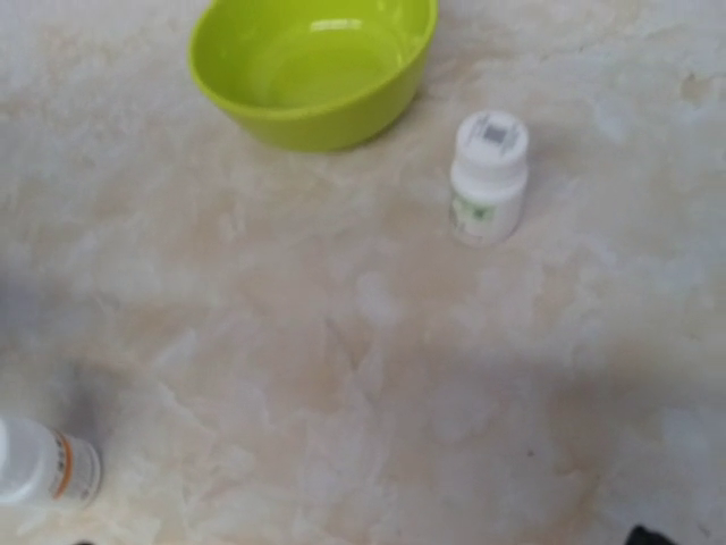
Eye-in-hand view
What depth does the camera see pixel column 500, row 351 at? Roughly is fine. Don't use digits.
two hundred sixteen millimetres
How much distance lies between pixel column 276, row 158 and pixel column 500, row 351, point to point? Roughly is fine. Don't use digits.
one hundred forty millimetres
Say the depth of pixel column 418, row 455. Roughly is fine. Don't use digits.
two hundred four millimetres
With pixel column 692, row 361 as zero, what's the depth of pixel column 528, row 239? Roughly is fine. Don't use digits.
thirty-four millimetres
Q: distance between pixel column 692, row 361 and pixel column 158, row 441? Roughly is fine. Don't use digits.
two hundred twelve millimetres
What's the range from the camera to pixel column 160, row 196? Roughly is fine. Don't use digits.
two hundred seventy-eight millimetres
